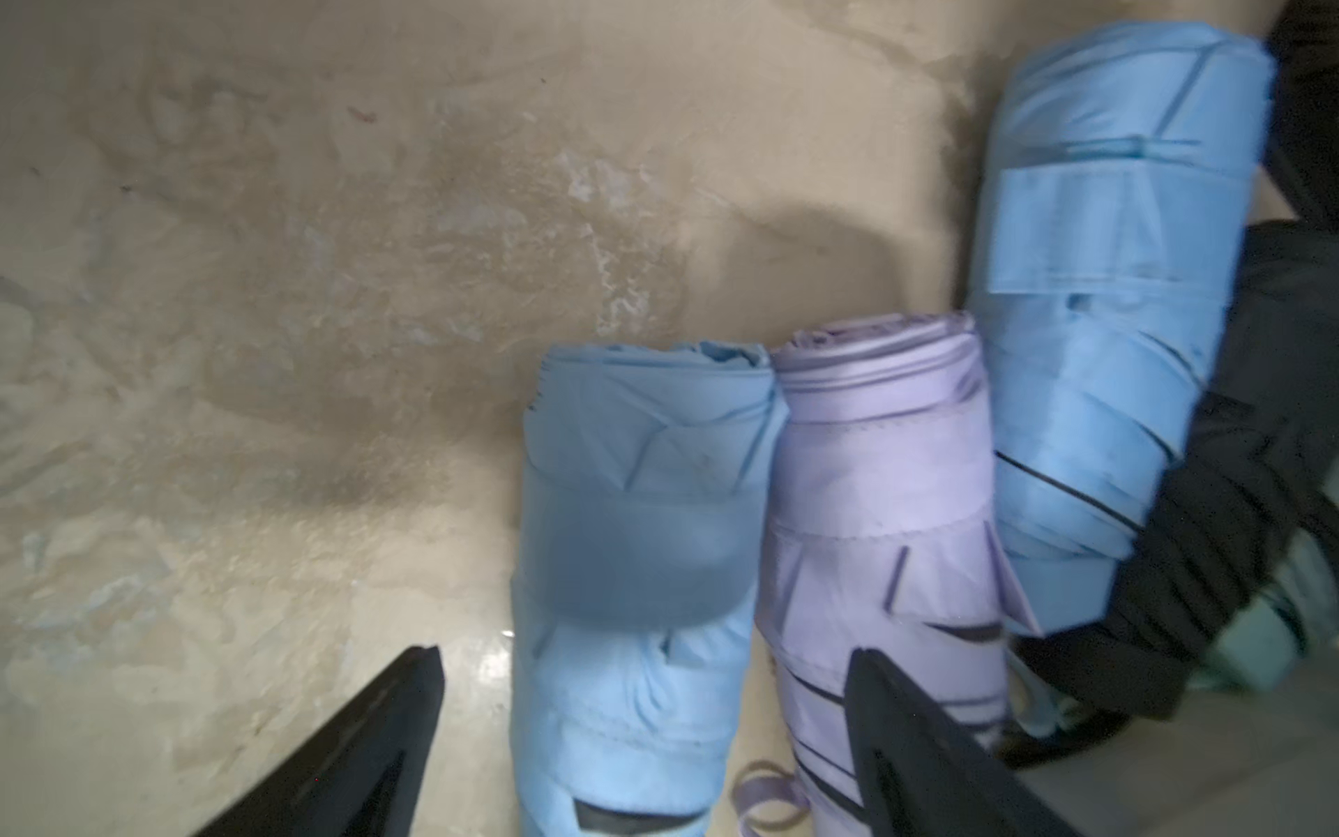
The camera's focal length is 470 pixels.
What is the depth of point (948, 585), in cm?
11.4
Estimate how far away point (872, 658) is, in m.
0.093
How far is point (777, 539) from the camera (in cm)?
12.5
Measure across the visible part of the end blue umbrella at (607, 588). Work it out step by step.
Real size ≈ 5.5 cm
Edge pixels: (512, 581), (755, 599)
Apparent size = sqrt((755 - 512)^2 + (599 - 581)^2) = 244 px
